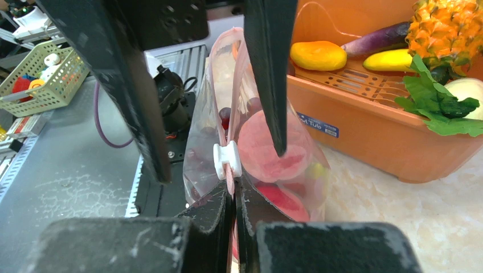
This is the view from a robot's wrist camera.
Left or right of the gripper: the orange basket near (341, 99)? Right.
Distance from the jaw tips to the pineapple along the approach axis? Roughly is fine. 218 mm.
How far must you still advance to be level with the orange basket? Roughly is fine. 145 mm.
